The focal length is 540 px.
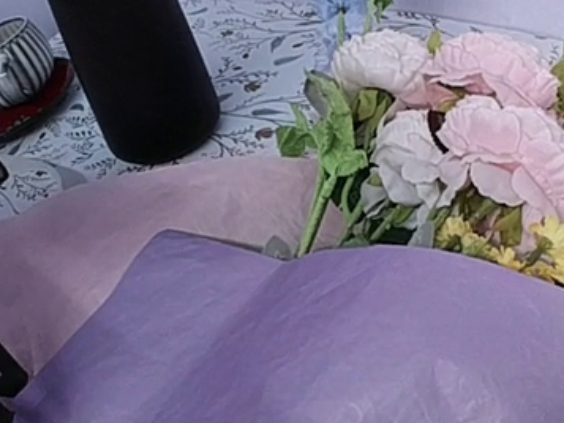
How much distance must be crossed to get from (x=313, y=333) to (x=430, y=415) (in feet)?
0.174

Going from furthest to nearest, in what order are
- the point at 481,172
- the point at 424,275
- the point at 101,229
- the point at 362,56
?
the point at 101,229 > the point at 362,56 > the point at 481,172 > the point at 424,275

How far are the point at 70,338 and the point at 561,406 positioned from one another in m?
0.250

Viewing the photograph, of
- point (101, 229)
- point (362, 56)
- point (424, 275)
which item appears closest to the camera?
point (424, 275)

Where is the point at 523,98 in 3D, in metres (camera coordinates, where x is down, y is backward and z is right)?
(-0.052, -0.227, 0.111)

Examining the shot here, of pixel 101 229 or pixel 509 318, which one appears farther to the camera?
pixel 101 229

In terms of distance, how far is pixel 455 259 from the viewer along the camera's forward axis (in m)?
0.179

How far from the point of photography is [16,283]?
1.134 feet

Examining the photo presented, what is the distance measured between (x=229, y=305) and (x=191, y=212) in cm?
10.4

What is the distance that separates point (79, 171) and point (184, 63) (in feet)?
0.443

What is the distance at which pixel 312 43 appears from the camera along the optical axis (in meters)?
0.507

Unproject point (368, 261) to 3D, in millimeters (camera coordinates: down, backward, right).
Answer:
(18, -199, 33)

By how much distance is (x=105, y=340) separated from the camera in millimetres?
274

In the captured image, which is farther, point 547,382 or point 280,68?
point 280,68

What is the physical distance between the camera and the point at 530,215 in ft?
0.660

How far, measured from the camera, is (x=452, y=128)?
22.5 centimetres

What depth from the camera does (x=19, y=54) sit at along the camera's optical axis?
48.7cm

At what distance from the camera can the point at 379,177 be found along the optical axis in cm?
27.3

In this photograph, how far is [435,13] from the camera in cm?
50.6

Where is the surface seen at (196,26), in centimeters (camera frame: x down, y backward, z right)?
(-21.6, -59.3, -9.7)

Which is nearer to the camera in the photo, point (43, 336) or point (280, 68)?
point (43, 336)

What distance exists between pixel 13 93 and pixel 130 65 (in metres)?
0.223

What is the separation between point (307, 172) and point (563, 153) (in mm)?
191
